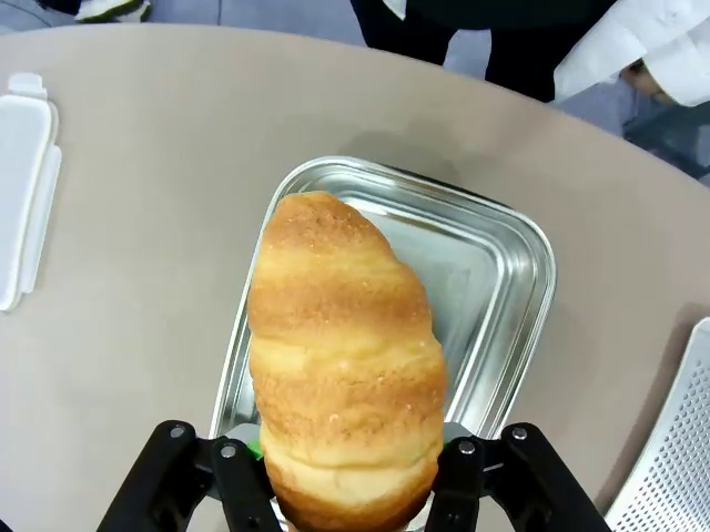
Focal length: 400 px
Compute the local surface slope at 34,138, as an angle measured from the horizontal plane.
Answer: about 2°
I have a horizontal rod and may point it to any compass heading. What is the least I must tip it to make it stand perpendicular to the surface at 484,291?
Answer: about 83°
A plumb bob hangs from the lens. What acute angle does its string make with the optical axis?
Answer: about 9°
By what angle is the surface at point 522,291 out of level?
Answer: about 86°
